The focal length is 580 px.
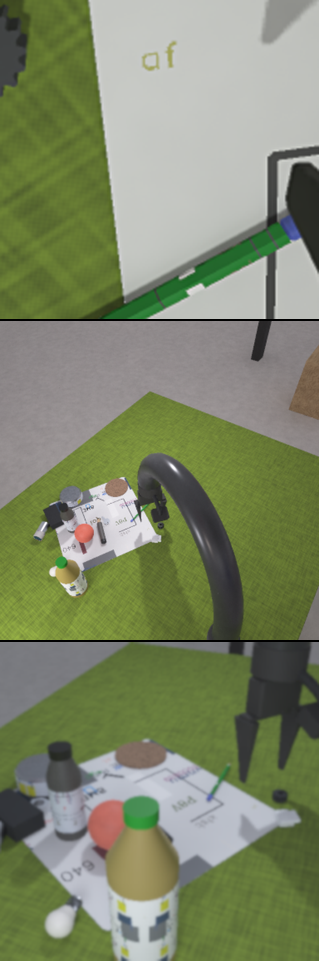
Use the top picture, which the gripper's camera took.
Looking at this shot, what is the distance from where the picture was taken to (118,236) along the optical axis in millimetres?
183

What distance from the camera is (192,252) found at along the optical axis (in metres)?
0.191

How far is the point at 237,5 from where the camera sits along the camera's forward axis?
0.505ft

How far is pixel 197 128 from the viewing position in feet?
0.556
